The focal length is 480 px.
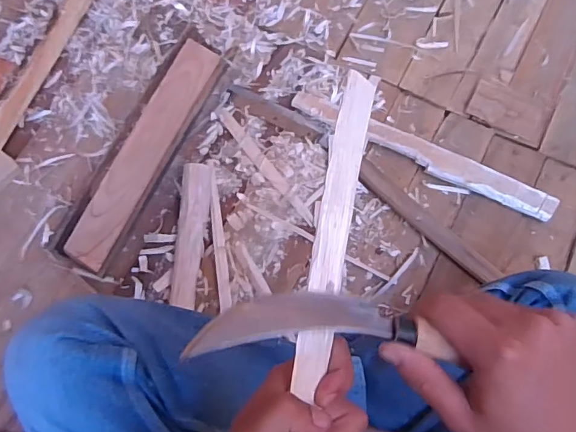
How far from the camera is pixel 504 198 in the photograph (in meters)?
0.736

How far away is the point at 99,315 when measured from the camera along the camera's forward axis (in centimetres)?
46.9

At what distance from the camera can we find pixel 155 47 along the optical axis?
0.861 meters

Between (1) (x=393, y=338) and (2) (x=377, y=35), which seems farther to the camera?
(2) (x=377, y=35)

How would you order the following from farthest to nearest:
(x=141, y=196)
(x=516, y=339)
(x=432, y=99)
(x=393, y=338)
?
(x=432, y=99), (x=141, y=196), (x=393, y=338), (x=516, y=339)

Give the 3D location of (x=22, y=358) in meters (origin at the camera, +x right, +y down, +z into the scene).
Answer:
(-0.234, 0.127, 0.430)

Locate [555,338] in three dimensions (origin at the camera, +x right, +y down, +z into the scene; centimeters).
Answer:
(13.9, 6.4, 24.3)

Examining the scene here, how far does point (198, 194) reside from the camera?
0.749 metres

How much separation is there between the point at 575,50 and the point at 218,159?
65.1cm

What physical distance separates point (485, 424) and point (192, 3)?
85.8 centimetres

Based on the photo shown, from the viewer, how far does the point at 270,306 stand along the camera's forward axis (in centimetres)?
25.5

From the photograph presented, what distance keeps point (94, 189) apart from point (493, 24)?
73.5 cm

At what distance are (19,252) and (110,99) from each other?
28.8 centimetres

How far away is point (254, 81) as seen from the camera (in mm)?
852

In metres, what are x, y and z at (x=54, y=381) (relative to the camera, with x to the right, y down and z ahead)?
(-0.204, 0.146, 0.425)

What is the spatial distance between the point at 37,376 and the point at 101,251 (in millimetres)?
299

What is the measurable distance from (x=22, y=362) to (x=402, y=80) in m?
0.695

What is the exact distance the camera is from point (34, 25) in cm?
87.5

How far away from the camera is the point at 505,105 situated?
80.6 cm

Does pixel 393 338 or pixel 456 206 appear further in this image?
pixel 456 206

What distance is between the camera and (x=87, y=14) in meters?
0.888

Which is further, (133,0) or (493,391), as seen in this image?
(133,0)

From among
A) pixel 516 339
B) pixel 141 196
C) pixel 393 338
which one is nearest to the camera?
pixel 516 339
